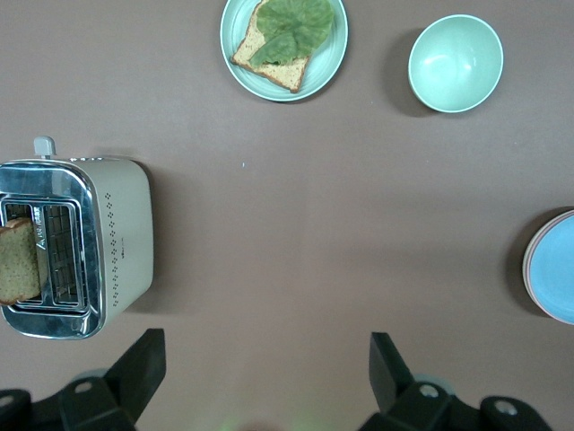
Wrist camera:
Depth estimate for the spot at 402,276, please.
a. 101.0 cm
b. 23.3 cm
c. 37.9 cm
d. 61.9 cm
d
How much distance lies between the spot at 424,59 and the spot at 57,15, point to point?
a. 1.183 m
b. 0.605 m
b
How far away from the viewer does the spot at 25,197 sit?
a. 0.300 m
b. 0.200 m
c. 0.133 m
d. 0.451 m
d
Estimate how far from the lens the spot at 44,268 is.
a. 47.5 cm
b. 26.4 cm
a
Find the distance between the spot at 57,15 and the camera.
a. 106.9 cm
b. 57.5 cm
b
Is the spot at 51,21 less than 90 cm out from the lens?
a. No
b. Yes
b
